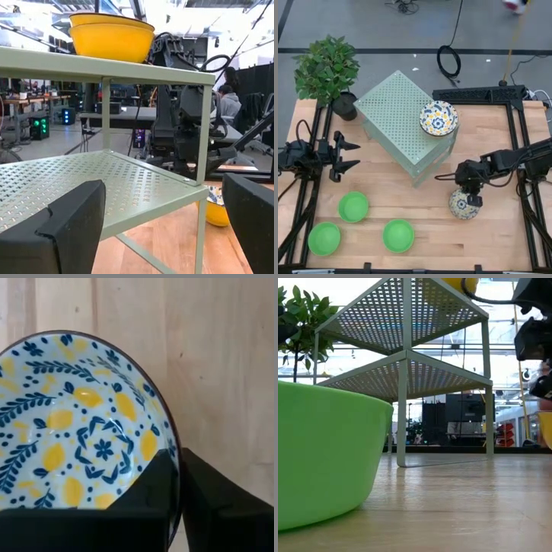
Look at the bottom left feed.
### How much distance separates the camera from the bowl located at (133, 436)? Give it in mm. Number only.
132

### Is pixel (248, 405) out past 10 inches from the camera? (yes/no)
No

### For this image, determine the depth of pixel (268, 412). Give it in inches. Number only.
5.5

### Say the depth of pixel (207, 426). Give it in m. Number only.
0.145

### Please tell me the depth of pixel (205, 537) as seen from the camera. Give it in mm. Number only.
65

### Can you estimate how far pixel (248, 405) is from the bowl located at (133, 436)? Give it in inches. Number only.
2.7

